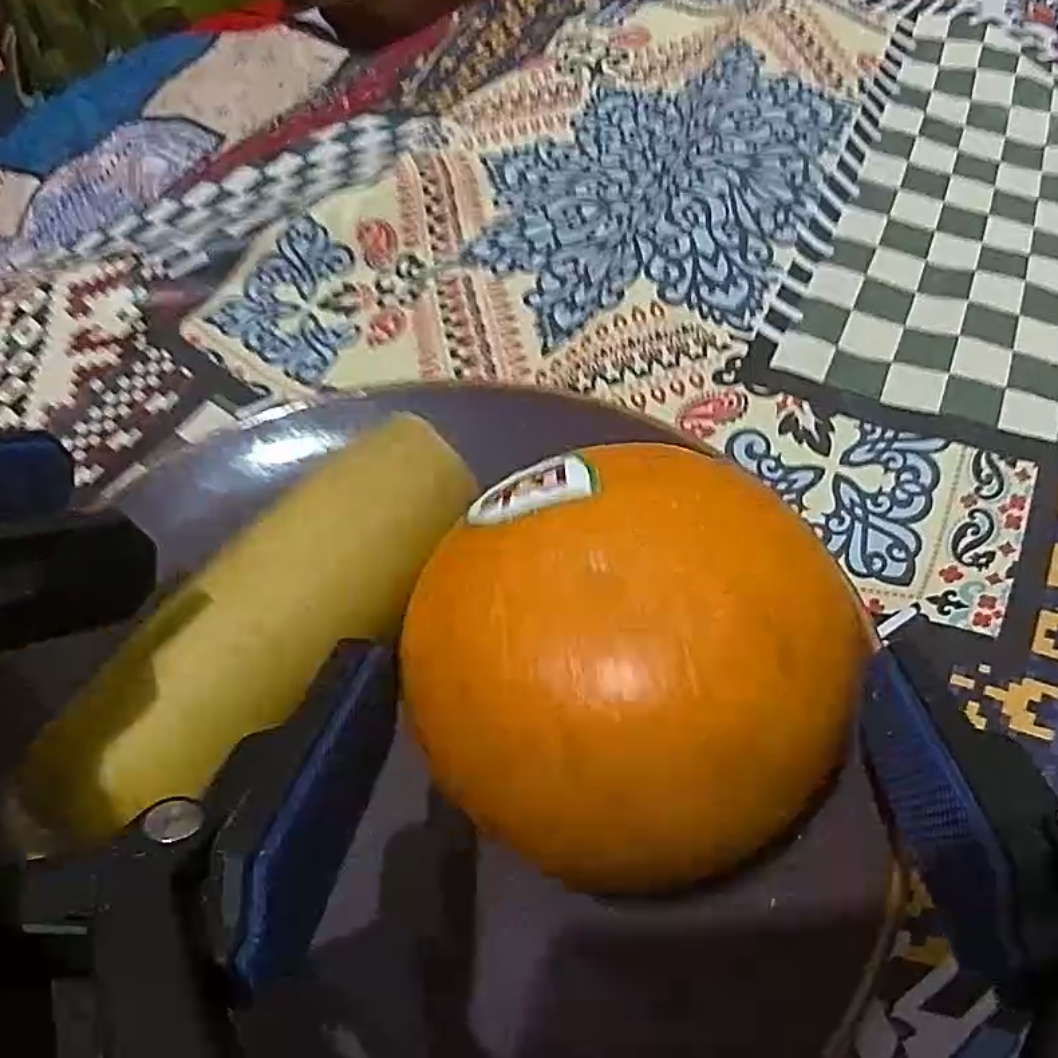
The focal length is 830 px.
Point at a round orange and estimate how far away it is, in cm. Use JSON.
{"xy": [636, 678], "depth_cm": 9.2}
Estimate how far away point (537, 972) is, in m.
0.11
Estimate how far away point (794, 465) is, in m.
0.19
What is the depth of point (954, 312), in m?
0.21
